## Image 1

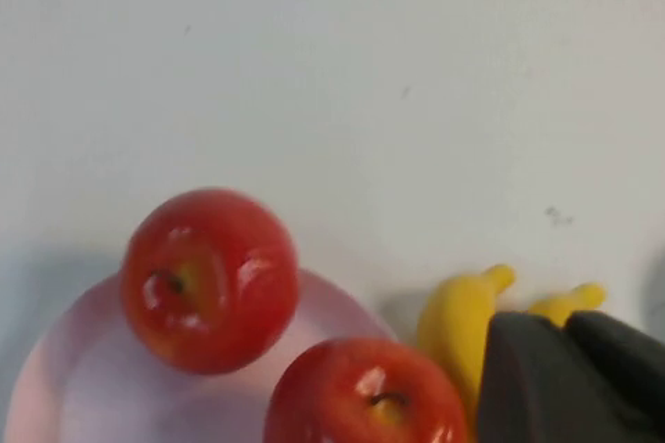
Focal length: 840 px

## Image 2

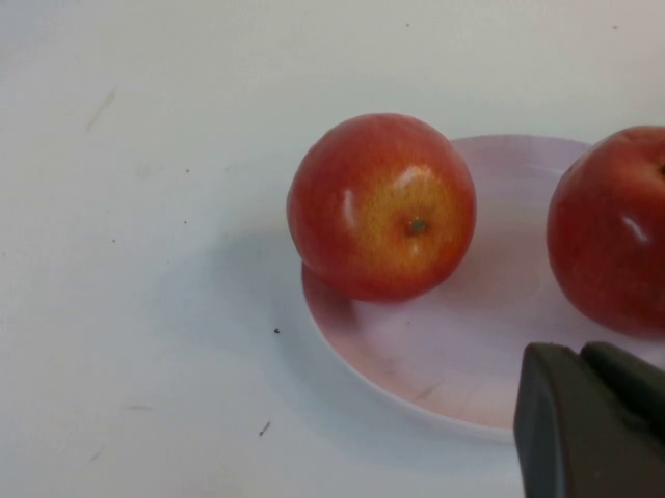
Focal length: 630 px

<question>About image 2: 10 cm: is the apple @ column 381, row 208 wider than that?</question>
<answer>nope</answer>
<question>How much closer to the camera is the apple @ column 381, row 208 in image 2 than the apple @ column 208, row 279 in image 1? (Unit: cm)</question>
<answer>10.1 cm</answer>
